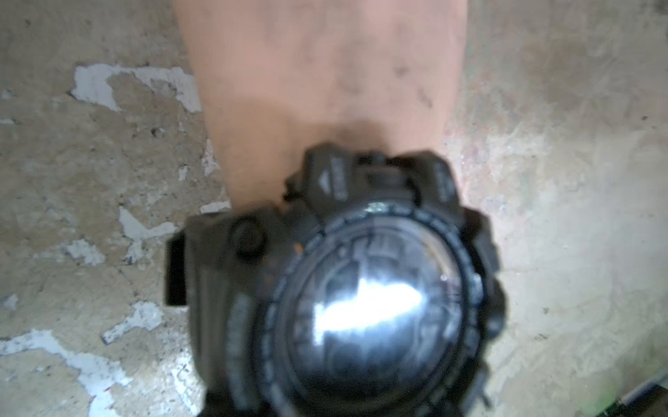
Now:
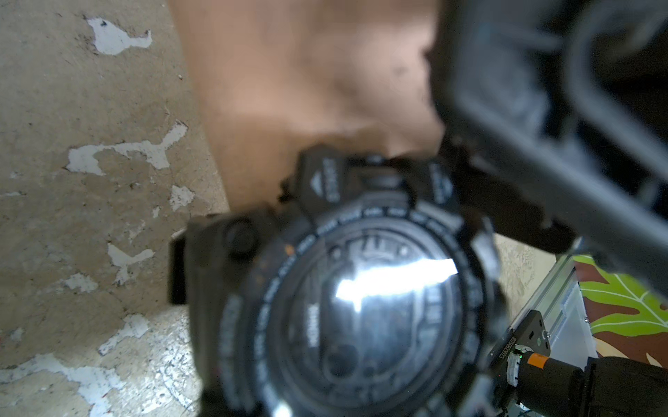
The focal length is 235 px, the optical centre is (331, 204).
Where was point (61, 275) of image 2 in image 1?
[62, 239]
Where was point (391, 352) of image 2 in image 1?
moved
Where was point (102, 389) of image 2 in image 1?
[105, 381]
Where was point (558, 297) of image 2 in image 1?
out of view
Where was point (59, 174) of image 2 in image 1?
[62, 101]
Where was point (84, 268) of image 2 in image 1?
[89, 234]
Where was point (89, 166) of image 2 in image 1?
[101, 95]
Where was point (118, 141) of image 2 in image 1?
[140, 63]
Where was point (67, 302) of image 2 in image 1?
[68, 273]
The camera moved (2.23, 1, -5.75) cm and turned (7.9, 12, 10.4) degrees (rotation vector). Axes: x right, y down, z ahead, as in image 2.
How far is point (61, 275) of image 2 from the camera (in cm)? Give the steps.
Match in image 1: (62, 239)
Lens distortion: small
Corrected for the turn = (62, 239) rotated by (-7.9, -12, -10.4) degrees = (-93, 367)
Shift in x = -93 − 61 = -154 px
Pixels from centre = -93 − 331 = -424 px
Depth = (focal length × move right − pixels from centre × move ahead) / shift = (235 × 2.23 − (-424) × (-5.75)) / (-154) = (524.05 − 2438) / (-154) = -1913.95 / (-154) = 12.4 cm
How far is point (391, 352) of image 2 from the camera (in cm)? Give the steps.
Match in image 1: it moved, so can't triangulate
Depth by eye ≈ 6.2 cm
